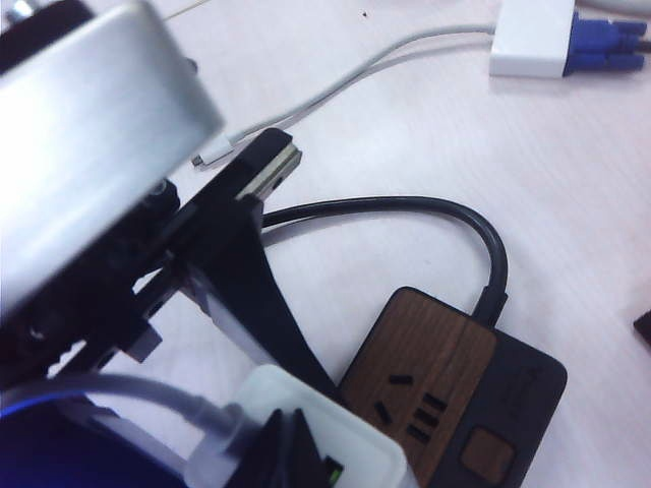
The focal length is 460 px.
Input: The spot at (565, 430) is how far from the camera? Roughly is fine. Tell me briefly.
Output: Seen from the camera, the spot at (565, 430) lies at a depth of 7 inches.
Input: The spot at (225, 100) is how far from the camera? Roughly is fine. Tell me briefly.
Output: Seen from the camera, the spot at (225, 100) lies at a depth of 11 inches.
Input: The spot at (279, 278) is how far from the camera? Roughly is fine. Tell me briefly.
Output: Seen from the camera, the spot at (279, 278) lies at a depth of 9 inches.
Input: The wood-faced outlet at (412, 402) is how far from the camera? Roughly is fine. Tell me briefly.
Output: Seen from the camera, the wood-faced outlet at (412, 402) lies at a depth of 6 inches.
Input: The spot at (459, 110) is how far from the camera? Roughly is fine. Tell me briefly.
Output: Seen from the camera, the spot at (459, 110) lies at a depth of 9 inches.
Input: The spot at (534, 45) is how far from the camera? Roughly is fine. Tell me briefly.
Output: Seen from the camera, the spot at (534, 45) lies at a depth of 9 inches.
